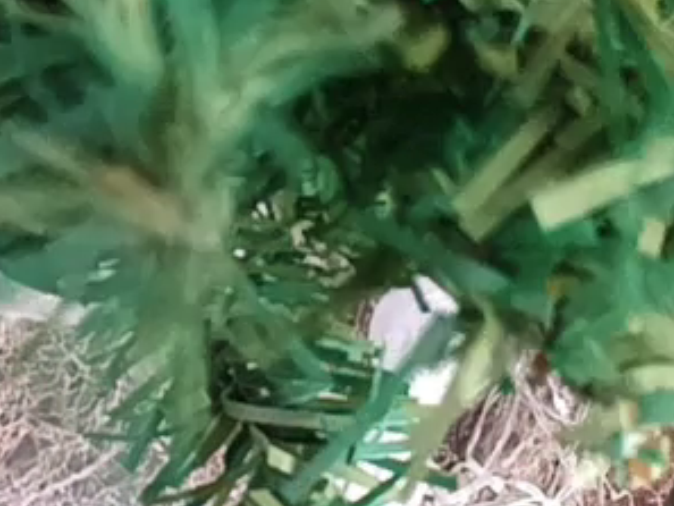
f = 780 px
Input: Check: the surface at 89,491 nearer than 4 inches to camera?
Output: no
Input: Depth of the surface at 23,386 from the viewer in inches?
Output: 8.7 inches
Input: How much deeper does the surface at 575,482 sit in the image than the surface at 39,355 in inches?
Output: 4.8 inches
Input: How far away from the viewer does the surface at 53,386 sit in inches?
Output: 8.9 inches
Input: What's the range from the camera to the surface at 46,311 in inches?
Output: 9.1 inches
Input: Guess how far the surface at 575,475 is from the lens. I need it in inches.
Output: 13.8 inches
